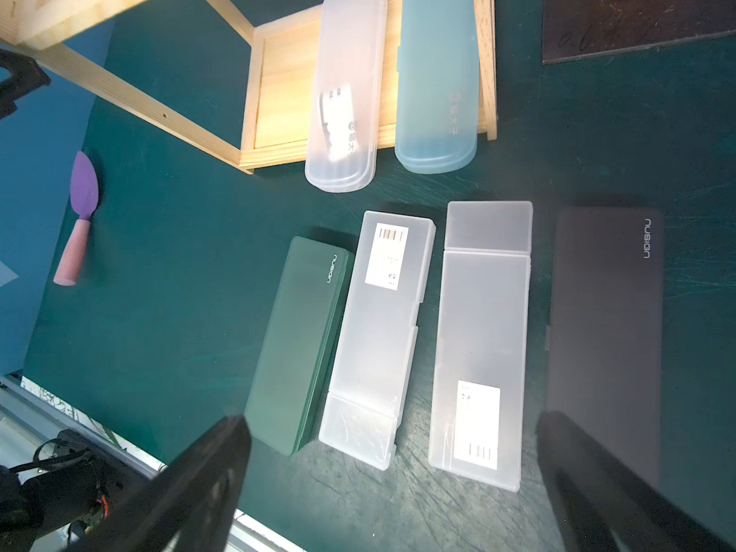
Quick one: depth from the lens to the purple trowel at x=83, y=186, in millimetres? approx. 557 mm
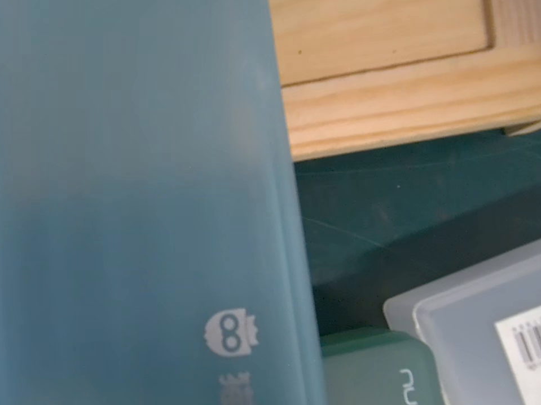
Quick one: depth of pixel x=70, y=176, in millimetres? approx. 86 mm
